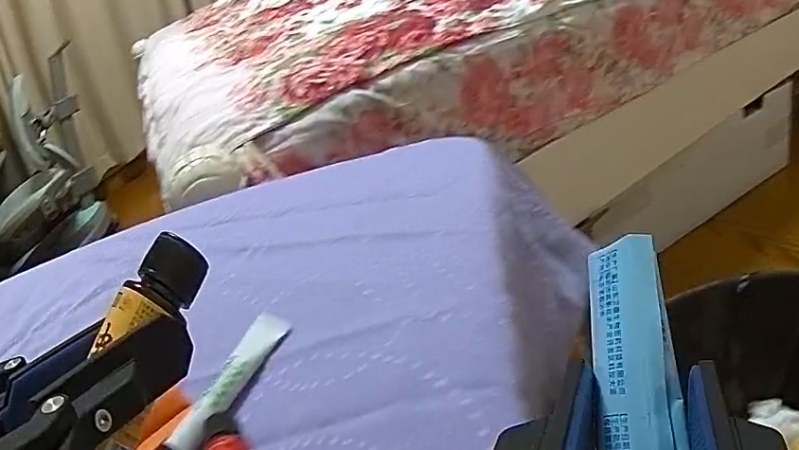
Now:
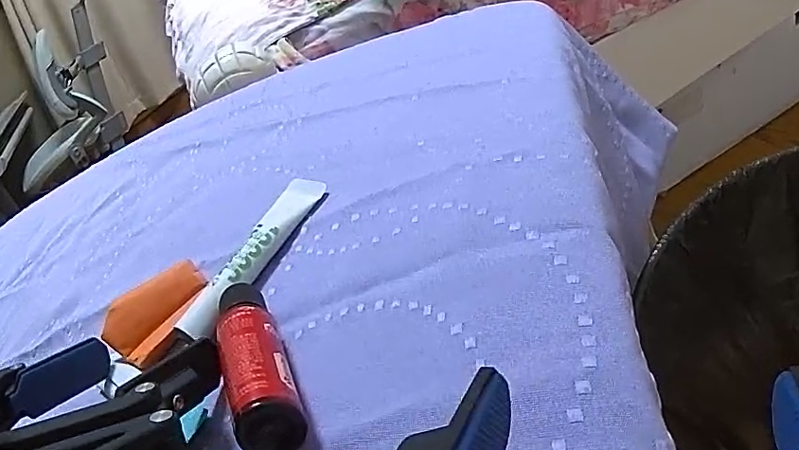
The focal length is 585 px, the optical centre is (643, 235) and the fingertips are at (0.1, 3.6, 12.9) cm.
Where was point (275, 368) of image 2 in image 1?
out of view
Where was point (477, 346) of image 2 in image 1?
out of view
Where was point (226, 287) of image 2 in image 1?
[209, 414]
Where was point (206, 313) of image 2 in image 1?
[192, 434]
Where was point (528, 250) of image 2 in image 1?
[451, 405]
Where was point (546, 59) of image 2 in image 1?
[478, 208]
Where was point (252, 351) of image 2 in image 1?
out of view
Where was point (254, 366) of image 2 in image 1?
out of view
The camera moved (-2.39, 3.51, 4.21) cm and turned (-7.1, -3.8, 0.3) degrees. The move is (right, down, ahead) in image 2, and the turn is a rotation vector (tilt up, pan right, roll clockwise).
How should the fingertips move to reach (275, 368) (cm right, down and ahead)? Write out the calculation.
In image 1: out of view, so can't triangulate
Depth by eye ≈ 14.7 cm
Right of the camera ≈ -11.0 cm
Down from the camera ≈ 4.0 cm
From the fingertips = (right, down, depth) − fingertips = (-11.0, 4.0, 14.7) − (0.1, 3.6, 12.9) = (-11.1, 0.4, 1.8) cm
Between the fingers? no
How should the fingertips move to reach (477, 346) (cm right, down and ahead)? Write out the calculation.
In image 1: out of view, so can't triangulate
Depth by eye ≈ 16.1 cm
Right of the camera ≈ -4.8 cm
Down from the camera ≈ 3.2 cm
From the fingertips = (right, down, depth) − fingertips = (-4.8, 3.2, 16.1) − (0.1, 3.6, 12.9) = (-4.9, -0.4, 3.2) cm
Between the fingers? no
